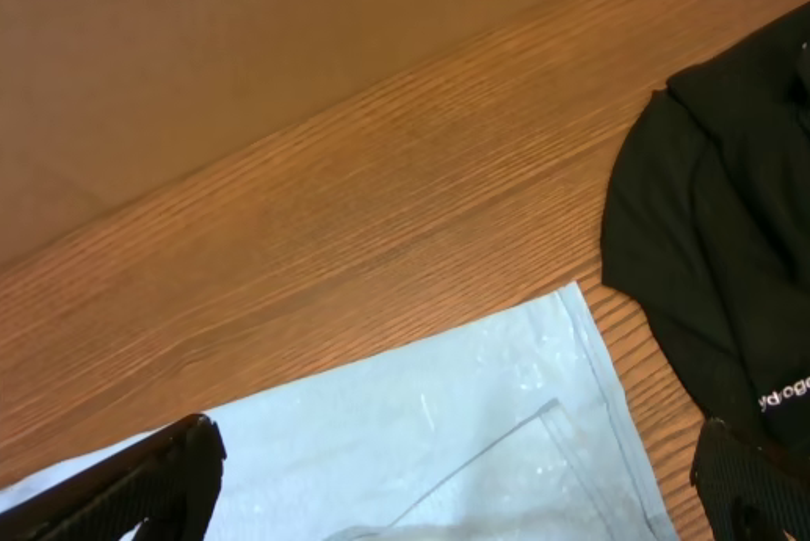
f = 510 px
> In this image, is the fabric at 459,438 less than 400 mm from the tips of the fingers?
yes
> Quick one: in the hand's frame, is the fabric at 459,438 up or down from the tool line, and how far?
down: 177 mm
